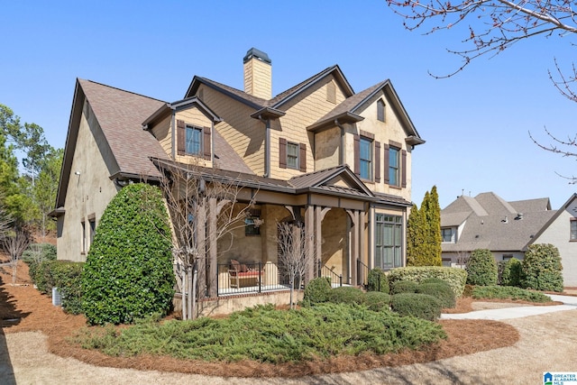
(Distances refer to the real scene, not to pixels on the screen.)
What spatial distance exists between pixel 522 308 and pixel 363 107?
33.6 ft

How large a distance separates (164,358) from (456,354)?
5.49 metres

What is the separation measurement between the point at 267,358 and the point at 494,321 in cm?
722

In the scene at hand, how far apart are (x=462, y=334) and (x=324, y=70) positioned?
508 inches

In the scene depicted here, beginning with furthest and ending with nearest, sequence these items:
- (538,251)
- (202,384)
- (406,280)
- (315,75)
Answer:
1. (538,251)
2. (315,75)
3. (406,280)
4. (202,384)

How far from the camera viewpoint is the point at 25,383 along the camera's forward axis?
5.91m

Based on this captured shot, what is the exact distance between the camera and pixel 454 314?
478 inches

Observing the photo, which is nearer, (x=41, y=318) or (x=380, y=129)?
(x=41, y=318)

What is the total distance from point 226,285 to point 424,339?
25.7ft

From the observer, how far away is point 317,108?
17516 mm

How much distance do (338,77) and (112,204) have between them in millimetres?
12286

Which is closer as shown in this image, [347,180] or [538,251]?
[347,180]

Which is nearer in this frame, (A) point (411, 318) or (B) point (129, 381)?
(B) point (129, 381)

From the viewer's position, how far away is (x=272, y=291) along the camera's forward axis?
488 inches

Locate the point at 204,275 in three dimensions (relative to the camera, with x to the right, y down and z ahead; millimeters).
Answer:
(-2427, 2388, 10922)

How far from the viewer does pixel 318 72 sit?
17938 mm

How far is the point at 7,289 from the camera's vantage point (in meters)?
18.0

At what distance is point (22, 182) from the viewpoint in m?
33.6

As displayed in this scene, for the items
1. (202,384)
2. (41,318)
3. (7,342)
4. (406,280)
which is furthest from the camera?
(406,280)

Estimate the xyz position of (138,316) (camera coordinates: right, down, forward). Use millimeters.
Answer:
(-3843, 3185, 9711)

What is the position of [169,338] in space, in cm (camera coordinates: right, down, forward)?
(-236, 289, 751)

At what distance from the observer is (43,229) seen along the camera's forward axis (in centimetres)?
3534

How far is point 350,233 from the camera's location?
15836 mm
